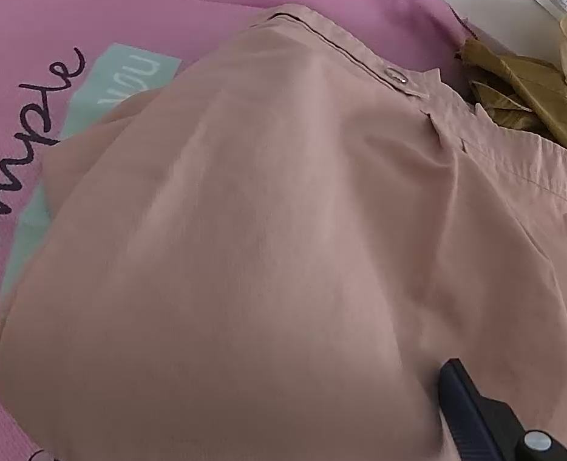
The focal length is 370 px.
Input: Would you say pixel (x=142, y=53) or pixel (x=391, y=2) is farther from the camera?
Output: pixel (x=391, y=2)
Input: the camera and pixel (x=433, y=59) more than 60 centimetres apart? Write 1 for yes and 0 for no.
Output: 0
Input: Pixel (x=396, y=18) is it farther from camera than pixel (x=158, y=5)? Write 1 for yes and 0 for no.
Output: 1
Input: which is deeper pixel (x=48, y=137) or pixel (x=537, y=27)
Output: pixel (x=537, y=27)
Input: How far from pixel (x=48, y=137) is pixel (x=433, y=59)? Use centimetres. Number only.
Output: 35.6
Input: distance from pixel (x=142, y=53) to pixel (x=396, y=18)? Use centimetres. Number only.
Output: 25.8
